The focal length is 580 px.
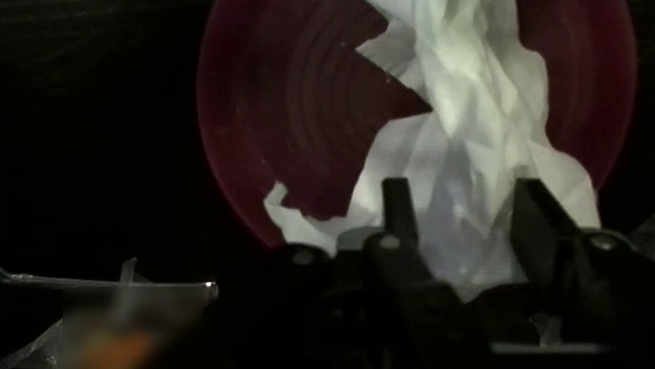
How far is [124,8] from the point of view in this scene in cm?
24.6

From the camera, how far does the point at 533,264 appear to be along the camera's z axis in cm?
14.9

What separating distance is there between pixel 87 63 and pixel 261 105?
0.251 ft

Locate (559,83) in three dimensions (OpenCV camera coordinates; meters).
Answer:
(0.105, -0.046, 0.257)

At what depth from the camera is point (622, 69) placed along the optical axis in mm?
238

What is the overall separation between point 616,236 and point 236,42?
0.171m

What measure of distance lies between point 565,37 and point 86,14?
206 millimetres

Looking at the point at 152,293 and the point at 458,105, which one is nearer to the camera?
the point at 458,105

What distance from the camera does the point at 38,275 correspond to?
0.971ft

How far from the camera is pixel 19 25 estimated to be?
0.248 meters

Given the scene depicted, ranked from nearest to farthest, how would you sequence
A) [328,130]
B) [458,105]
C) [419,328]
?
1. [419,328]
2. [458,105]
3. [328,130]

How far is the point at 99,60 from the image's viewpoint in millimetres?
254

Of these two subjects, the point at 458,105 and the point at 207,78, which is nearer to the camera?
the point at 458,105

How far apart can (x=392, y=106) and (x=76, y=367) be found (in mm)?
203

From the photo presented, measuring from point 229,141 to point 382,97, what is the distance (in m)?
0.071

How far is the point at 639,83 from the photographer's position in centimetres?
25.8

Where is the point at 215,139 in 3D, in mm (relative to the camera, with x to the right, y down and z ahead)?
(-48, -19, 251)

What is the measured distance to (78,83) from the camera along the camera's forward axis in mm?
258

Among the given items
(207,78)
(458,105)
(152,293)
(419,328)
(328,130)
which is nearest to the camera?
(419,328)

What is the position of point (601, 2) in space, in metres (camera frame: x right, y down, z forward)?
(0.112, -0.074, 0.231)

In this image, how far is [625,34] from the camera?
230 millimetres

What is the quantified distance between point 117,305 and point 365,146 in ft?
0.475

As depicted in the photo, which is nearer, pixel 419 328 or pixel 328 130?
pixel 419 328
